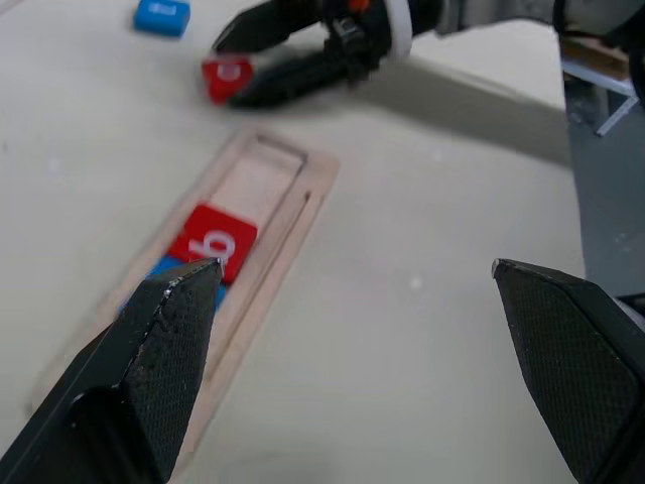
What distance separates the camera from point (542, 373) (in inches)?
3.17

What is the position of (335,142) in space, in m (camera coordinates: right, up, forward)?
(0.007, 0.057, 0.225)

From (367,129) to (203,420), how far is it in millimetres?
176

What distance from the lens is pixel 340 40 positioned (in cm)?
22.2

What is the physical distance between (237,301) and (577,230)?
20.1 centimetres

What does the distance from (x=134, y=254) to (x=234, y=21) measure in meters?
0.159

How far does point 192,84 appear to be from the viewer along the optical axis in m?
0.233

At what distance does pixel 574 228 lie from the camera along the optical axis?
23.3cm

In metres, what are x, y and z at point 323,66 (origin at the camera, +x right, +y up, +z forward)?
(0.000, 0.102, 0.227)

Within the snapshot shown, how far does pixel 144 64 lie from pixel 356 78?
126 mm

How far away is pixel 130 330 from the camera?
0.211 ft

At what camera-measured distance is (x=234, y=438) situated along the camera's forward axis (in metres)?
0.139

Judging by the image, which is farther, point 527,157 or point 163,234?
point 527,157

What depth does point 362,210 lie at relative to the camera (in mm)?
205

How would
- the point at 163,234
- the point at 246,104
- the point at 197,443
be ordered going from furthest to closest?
1. the point at 246,104
2. the point at 163,234
3. the point at 197,443

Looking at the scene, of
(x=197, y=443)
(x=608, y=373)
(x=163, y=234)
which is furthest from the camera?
(x=163, y=234)

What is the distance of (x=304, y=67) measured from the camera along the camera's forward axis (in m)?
0.227

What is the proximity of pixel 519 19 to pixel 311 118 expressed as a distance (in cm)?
15.0

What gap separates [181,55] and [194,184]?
102 millimetres

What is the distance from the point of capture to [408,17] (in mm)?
222

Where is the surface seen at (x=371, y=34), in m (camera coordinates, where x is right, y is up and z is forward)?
(0.027, 0.116, 0.220)

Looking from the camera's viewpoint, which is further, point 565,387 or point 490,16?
point 490,16

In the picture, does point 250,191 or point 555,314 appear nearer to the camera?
point 555,314
